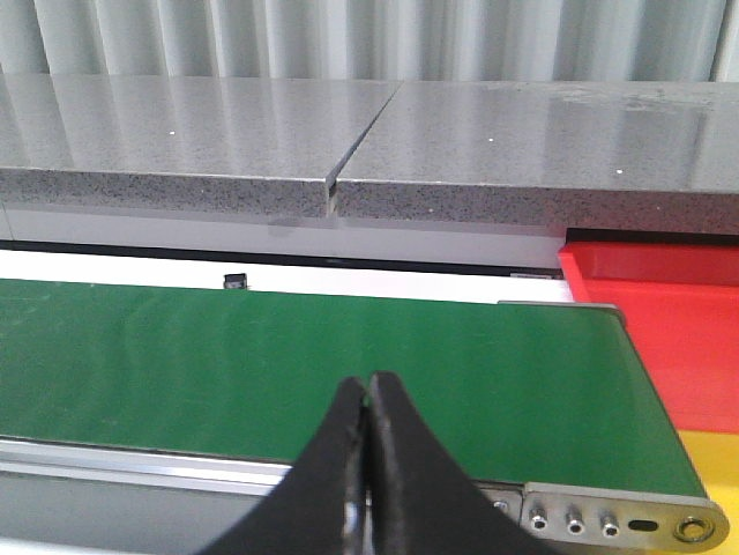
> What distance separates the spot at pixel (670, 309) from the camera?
Close to 49.6 cm.
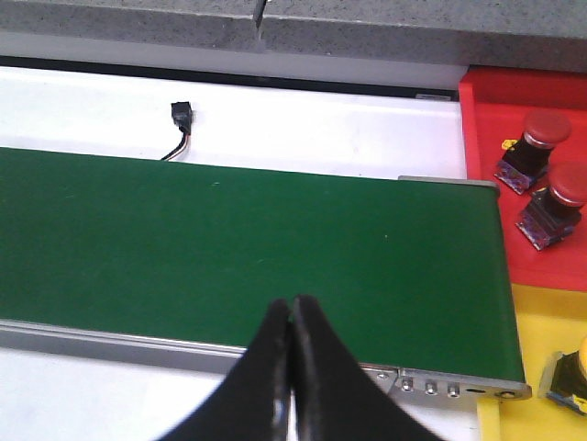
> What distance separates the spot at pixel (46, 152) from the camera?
Close to 38.9 cm.
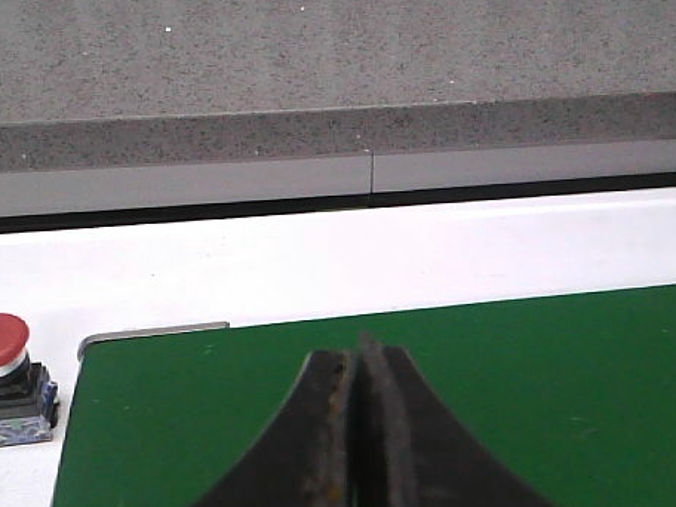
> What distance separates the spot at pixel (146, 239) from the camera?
Close to 56.9 cm.
